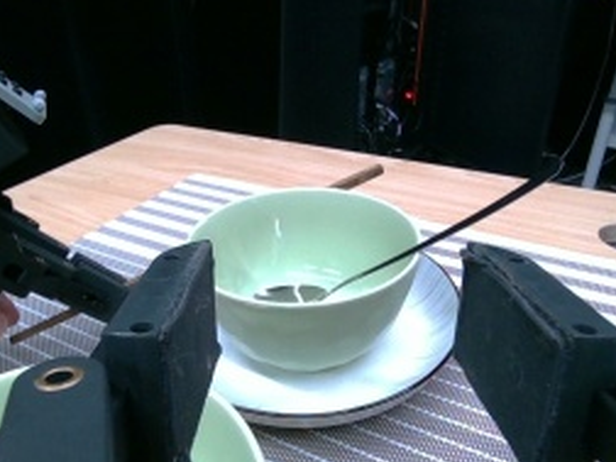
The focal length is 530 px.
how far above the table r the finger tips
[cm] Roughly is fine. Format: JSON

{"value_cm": 14}

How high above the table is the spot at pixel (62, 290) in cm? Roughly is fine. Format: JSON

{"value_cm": 6}

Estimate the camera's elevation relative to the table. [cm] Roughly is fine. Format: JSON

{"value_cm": 20}

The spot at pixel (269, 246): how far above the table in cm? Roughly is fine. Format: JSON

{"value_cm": 4}

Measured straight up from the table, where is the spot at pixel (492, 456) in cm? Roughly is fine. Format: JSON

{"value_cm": 0}

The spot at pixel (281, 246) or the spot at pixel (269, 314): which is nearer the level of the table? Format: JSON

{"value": "spot at pixel (281, 246)"}

